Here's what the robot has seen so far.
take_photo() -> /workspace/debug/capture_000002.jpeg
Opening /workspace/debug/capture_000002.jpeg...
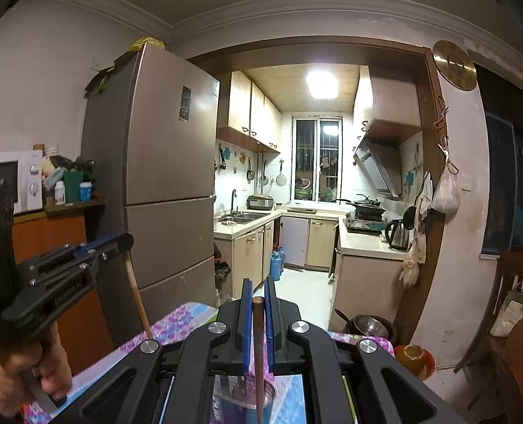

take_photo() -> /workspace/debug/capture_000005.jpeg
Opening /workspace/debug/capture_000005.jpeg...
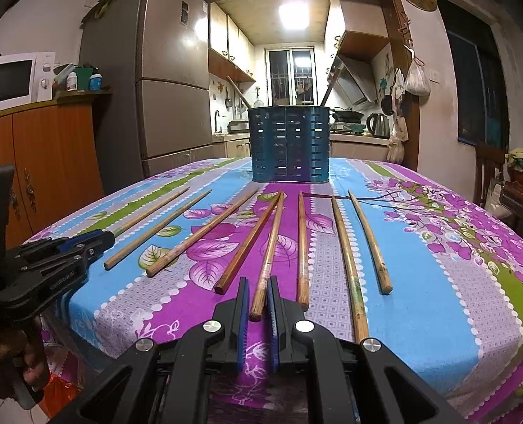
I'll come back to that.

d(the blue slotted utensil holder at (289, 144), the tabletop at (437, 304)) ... 33.5 centimetres
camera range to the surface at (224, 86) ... 282.7 centimetres
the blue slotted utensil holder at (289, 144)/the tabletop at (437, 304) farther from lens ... the blue slotted utensil holder
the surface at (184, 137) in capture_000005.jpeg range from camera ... 101.3 centimetres
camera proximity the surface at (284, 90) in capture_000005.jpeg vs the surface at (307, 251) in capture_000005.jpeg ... the surface at (307, 251) in capture_000005.jpeg
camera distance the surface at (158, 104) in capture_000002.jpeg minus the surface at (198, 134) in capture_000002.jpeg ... -26.6 centimetres
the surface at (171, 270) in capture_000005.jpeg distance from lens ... 15.5 centimetres
